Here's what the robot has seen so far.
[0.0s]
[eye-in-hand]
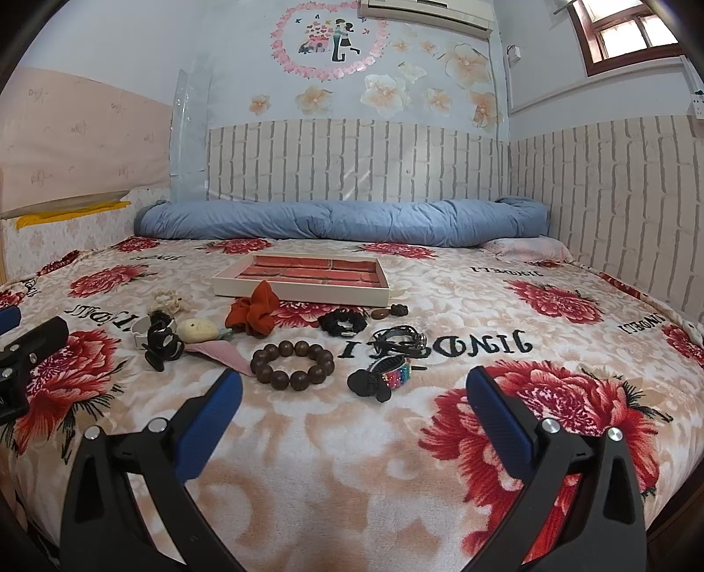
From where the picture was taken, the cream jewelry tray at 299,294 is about 46.5cm away.
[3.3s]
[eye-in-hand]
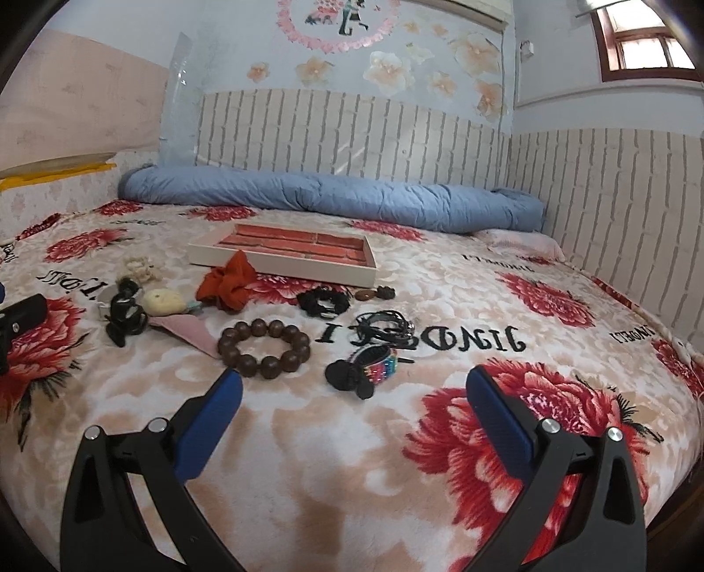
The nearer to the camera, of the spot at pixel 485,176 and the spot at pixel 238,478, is the spot at pixel 238,478.
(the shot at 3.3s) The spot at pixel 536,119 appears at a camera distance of 99.0cm.
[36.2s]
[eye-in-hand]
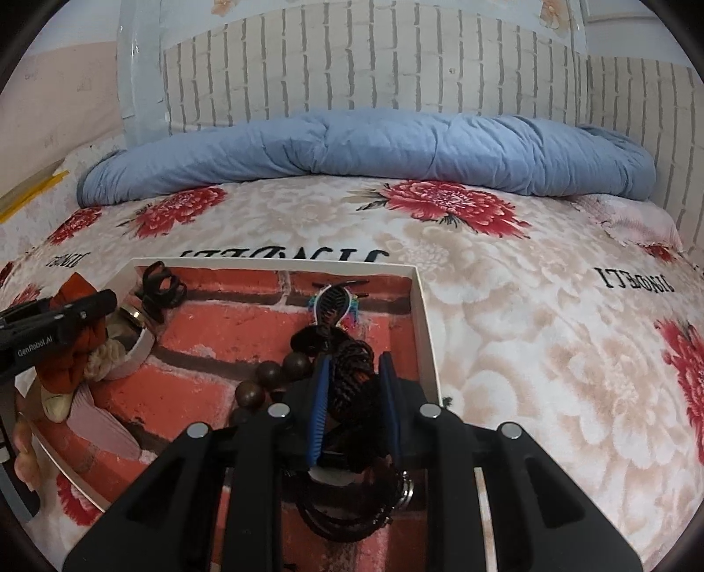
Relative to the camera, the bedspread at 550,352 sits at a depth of 17.4cm.
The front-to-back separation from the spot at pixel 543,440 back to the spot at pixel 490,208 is 30.3cm.
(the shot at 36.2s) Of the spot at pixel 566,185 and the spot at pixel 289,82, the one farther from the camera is the spot at pixel 289,82.
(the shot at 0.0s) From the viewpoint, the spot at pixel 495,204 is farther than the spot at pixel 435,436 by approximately 87.0cm.
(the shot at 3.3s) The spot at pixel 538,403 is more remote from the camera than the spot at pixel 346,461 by 4.9cm.
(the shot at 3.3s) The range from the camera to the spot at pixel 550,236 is 99.0cm.
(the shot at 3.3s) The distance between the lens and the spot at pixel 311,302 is 34.1cm.
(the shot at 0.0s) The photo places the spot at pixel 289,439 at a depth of 17.8cm.
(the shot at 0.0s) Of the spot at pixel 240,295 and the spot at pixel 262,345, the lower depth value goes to the spot at pixel 262,345.
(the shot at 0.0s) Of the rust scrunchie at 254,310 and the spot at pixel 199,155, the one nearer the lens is the rust scrunchie at 254,310.
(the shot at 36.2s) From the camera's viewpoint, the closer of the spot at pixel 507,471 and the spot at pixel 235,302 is the spot at pixel 507,471.
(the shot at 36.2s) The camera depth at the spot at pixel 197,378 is 16.9cm.
